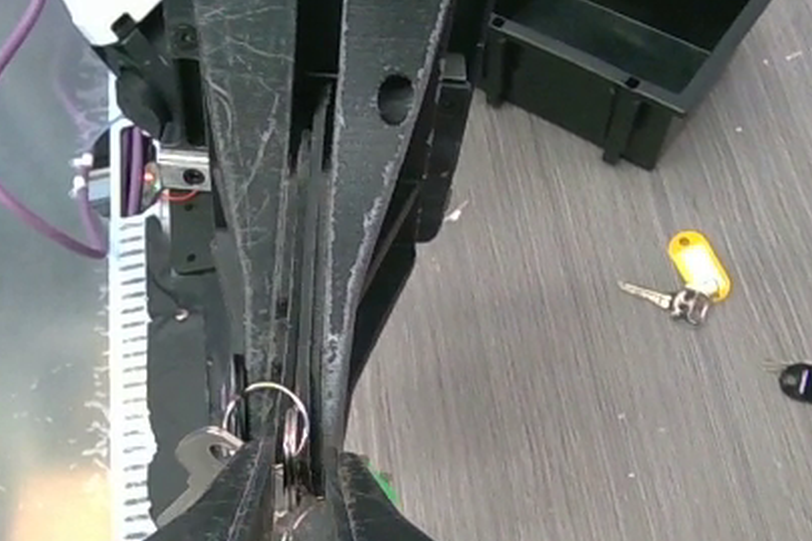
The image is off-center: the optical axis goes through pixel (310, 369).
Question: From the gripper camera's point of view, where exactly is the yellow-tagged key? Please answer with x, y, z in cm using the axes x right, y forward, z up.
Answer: 23.2, 47.4, 6.7

